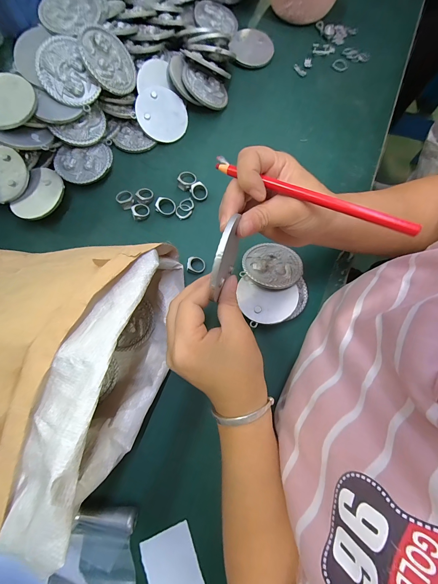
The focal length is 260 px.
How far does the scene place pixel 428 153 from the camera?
0.751m

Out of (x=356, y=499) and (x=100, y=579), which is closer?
(x=356, y=499)

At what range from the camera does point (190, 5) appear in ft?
1.397

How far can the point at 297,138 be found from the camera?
15.74 inches

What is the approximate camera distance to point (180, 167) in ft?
1.240

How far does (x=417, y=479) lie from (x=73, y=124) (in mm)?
486

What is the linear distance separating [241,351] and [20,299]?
0.635ft

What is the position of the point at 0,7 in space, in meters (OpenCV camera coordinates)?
(-0.326, -0.424, 0.382)

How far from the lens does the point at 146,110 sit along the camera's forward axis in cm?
36.6

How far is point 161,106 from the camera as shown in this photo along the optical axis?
0.373m

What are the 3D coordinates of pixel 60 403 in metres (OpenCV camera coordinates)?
(-0.108, 0.076, 0.174)

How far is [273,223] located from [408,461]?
0.586ft

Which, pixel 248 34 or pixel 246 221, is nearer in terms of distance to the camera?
pixel 246 221

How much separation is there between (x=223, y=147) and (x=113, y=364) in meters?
0.348

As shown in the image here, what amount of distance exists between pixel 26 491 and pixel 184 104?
0.472m

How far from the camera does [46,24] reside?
31.9 cm

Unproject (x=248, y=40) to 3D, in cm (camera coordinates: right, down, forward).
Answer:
(4.8, -40.9, 41.7)

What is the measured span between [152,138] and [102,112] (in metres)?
0.073

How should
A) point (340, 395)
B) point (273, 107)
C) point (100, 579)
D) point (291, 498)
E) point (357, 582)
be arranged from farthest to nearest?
point (273, 107)
point (100, 579)
point (340, 395)
point (291, 498)
point (357, 582)

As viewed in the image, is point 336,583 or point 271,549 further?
point 271,549

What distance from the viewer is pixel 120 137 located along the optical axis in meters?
0.383

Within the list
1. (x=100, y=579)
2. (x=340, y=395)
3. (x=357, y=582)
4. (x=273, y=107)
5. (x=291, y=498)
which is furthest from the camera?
(x=273, y=107)

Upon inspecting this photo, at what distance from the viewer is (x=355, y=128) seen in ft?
1.297
